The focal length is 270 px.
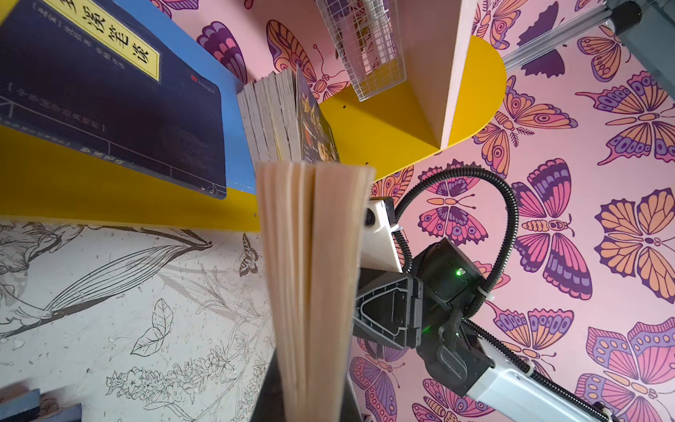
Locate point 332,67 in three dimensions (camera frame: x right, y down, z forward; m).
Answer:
(-0.017, -0.314, 0.625)

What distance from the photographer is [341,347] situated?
0.067m

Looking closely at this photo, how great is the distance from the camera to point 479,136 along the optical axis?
842mm

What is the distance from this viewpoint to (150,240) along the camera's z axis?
0.335 m

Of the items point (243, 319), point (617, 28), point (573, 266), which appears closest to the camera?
point (243, 319)

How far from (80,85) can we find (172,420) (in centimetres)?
32.3

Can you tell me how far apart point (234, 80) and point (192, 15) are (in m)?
0.128

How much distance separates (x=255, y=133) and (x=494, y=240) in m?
0.691

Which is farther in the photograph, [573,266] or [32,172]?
[573,266]

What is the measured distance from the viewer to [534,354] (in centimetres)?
72.0

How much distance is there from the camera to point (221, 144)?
28.4cm

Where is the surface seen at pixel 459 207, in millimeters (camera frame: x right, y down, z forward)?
(340, -12, 817)

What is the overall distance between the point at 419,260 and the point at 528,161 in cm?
61.5

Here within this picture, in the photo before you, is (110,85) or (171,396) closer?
(110,85)

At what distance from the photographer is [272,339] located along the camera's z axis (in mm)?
504

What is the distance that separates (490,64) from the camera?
0.488 m

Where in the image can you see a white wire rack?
(360, 30)

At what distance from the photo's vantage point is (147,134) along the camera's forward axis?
0.653 ft
